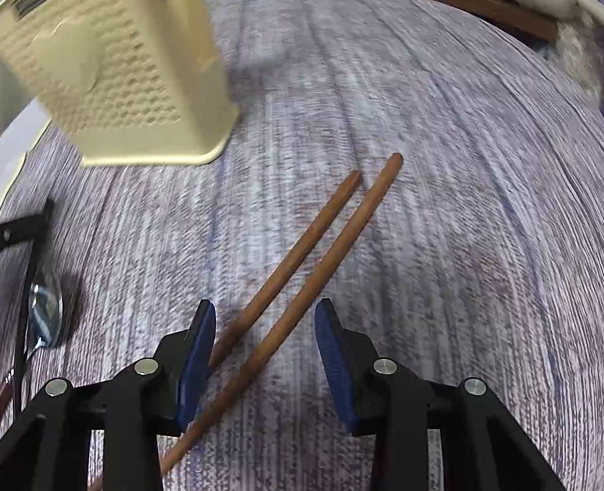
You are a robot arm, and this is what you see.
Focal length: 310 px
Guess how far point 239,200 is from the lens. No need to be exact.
around 17 cm
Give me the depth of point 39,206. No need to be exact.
around 19 cm
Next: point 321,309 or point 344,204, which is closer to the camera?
point 321,309
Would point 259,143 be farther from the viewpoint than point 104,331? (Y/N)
Y
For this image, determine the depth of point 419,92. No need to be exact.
around 21 cm
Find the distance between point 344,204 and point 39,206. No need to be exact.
around 24 cm
